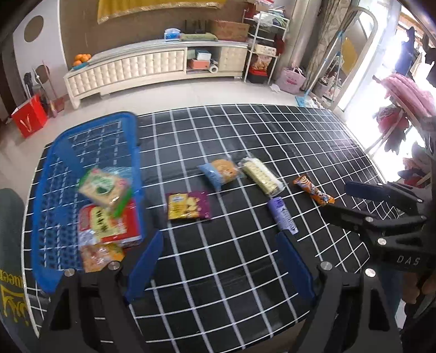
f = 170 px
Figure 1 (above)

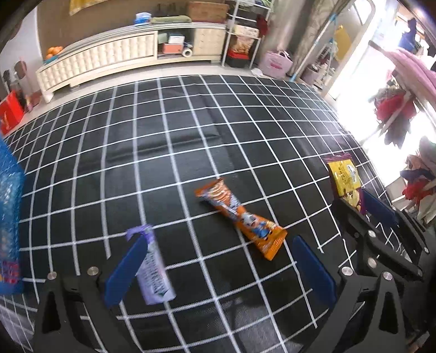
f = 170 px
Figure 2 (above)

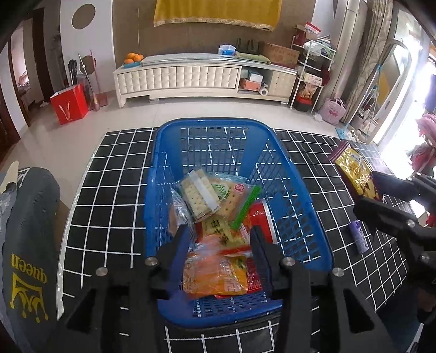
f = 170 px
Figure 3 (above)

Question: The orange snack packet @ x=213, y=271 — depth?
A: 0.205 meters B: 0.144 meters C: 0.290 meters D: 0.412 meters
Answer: A

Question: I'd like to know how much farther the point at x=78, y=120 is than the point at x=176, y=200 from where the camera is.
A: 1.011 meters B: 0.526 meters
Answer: A

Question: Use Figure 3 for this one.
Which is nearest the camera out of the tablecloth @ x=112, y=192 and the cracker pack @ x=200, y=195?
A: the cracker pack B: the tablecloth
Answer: A

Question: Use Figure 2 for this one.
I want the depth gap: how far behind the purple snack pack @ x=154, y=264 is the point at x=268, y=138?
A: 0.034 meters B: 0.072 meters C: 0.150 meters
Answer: C

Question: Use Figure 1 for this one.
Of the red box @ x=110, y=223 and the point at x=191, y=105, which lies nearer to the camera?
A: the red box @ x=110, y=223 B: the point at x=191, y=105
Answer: A

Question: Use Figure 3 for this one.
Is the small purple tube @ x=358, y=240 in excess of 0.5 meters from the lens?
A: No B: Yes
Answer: A

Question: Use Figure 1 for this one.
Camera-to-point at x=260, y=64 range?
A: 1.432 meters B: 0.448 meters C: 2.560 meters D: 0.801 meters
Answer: A

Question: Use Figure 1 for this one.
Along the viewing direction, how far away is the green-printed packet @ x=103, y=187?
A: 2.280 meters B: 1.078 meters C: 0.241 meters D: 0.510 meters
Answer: C

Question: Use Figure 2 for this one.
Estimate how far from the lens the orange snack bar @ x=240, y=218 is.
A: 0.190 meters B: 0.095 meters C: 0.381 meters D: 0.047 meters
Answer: A

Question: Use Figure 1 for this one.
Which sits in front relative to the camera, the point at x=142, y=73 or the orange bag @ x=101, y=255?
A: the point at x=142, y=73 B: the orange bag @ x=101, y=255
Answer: B

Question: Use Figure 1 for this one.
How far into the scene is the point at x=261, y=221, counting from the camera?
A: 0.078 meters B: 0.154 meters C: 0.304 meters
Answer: C

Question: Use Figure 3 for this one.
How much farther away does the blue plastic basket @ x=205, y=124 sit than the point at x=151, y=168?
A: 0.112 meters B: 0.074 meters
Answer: B

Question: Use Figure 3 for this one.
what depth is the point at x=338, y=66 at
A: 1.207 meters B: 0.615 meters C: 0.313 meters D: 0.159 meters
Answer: A

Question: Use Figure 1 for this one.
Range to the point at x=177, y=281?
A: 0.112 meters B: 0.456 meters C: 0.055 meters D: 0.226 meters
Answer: D

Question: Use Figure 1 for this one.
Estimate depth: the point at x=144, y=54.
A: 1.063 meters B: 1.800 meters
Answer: A

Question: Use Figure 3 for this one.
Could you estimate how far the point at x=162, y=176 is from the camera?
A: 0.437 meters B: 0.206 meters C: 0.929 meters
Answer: B

